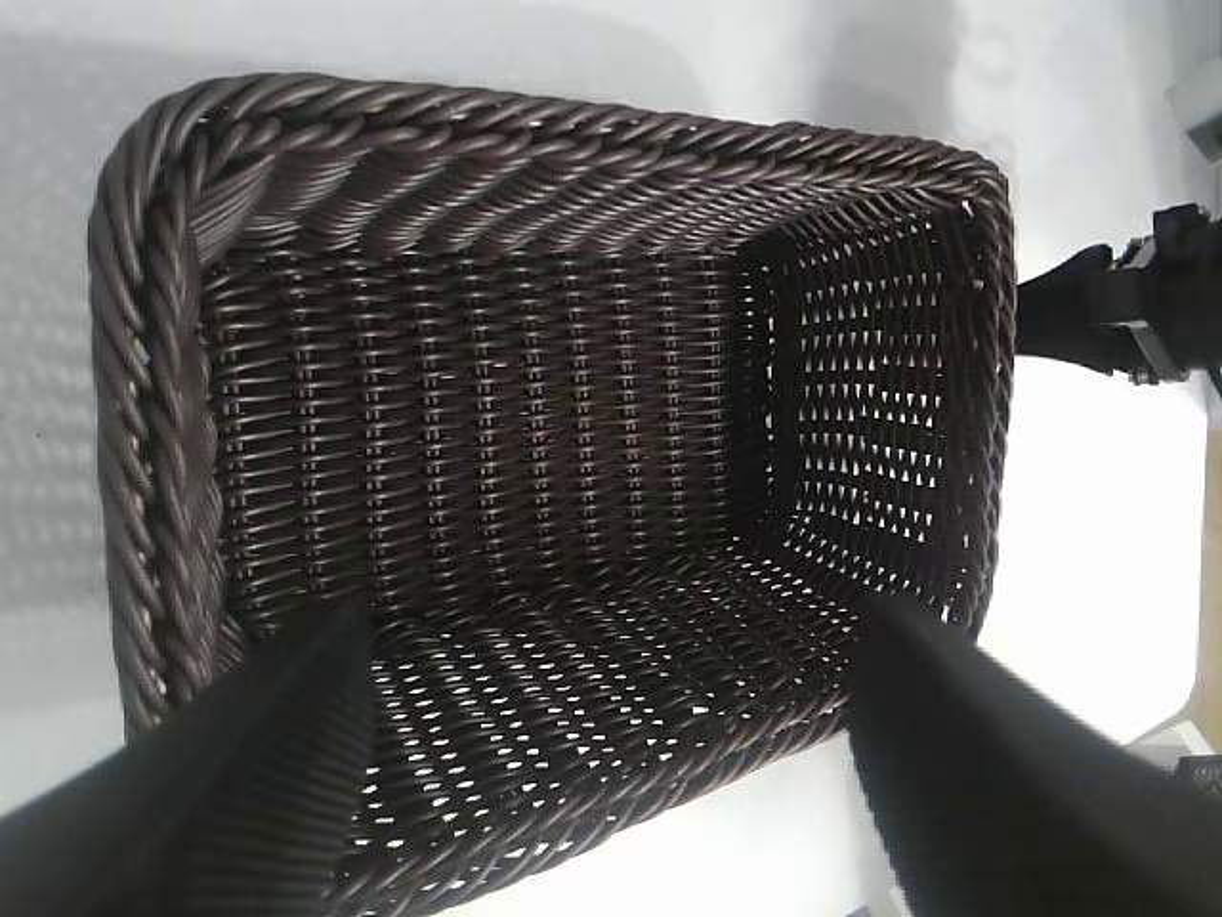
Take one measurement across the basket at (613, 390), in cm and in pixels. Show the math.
Physical span ≈ 18.1 cm
Opposite edges: (551, 100), (551, 864)
Span in the image = 864 - 100 = 764 px
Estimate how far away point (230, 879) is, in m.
0.072
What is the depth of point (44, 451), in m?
0.263
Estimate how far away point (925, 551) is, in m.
0.349
